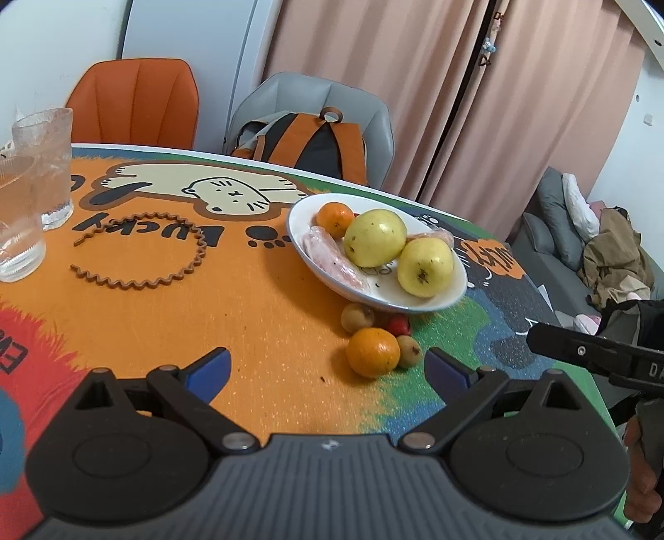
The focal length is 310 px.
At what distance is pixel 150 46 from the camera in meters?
0.720

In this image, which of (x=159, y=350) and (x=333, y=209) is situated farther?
(x=333, y=209)

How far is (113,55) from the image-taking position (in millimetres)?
693

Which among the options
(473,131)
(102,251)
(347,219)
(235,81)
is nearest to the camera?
(102,251)

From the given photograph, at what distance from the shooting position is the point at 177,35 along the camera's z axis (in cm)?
72.1

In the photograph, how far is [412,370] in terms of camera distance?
0.248m

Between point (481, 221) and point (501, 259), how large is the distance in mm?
1529

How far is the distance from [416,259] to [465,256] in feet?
0.729

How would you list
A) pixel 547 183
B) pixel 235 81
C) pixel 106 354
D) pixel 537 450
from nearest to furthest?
1. pixel 537 450
2. pixel 106 354
3. pixel 235 81
4. pixel 547 183

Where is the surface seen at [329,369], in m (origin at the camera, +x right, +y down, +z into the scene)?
(0.000, 0.071, 0.228)

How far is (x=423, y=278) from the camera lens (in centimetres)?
28.0

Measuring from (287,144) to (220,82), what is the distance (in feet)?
1.517

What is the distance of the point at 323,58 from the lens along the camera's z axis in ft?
4.009

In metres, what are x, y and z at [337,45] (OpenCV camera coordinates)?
(0.043, -1.103, 1.177)

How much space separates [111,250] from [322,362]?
0.756 ft

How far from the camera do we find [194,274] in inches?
10.36

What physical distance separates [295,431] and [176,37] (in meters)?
1.181

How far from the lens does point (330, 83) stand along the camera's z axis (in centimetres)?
83.2

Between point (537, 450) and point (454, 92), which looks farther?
point (454, 92)

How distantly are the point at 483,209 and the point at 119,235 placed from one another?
1.966 metres

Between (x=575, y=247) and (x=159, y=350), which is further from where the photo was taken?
(x=575, y=247)

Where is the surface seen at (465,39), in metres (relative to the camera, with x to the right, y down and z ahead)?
(0.690, -1.193, 1.100)

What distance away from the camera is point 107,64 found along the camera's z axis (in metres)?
0.634
